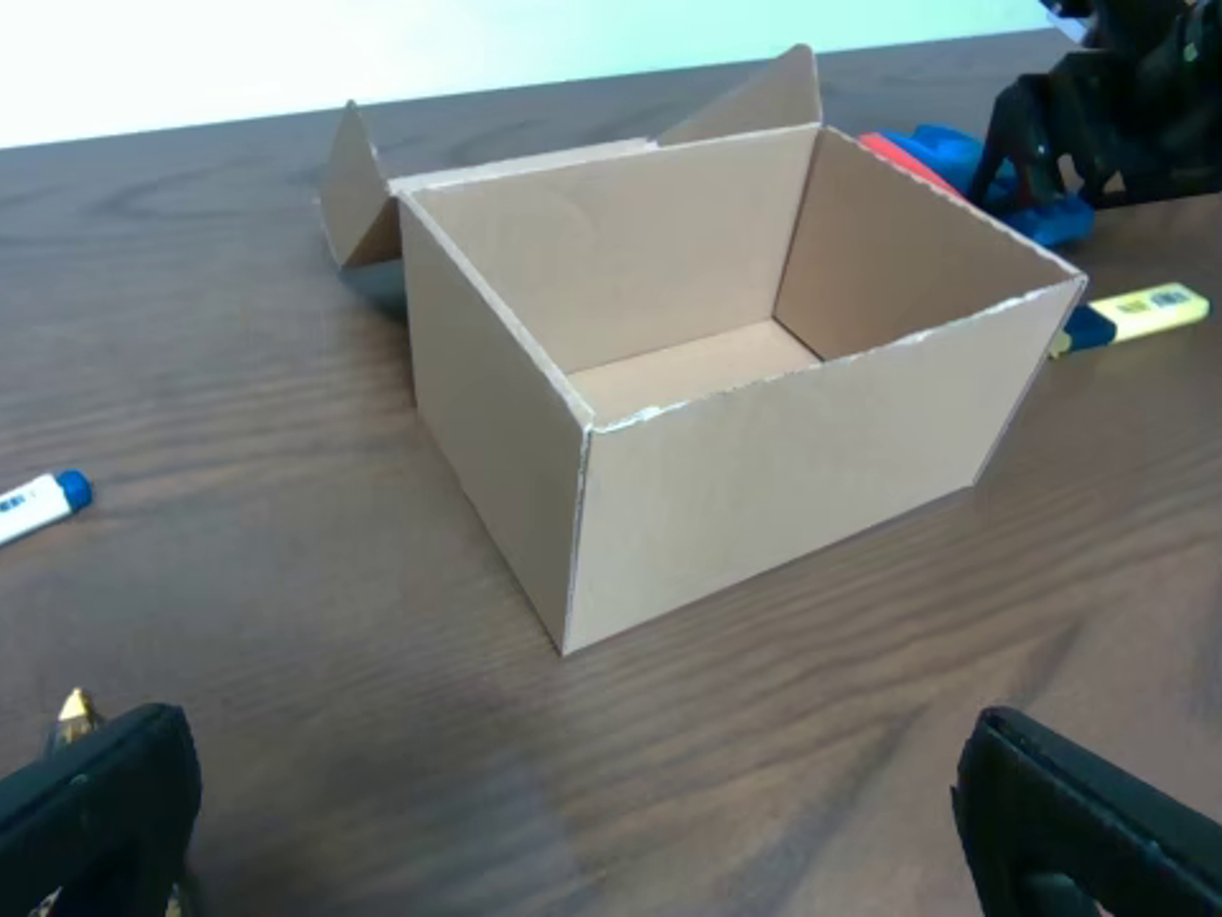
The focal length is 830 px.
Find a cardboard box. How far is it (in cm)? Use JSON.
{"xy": [731, 322], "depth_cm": 40.6}
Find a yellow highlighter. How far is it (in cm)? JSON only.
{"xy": [1129, 317], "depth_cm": 41.5}
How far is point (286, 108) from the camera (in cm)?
56.8
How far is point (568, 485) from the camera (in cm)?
22.3
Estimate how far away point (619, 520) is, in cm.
23.6
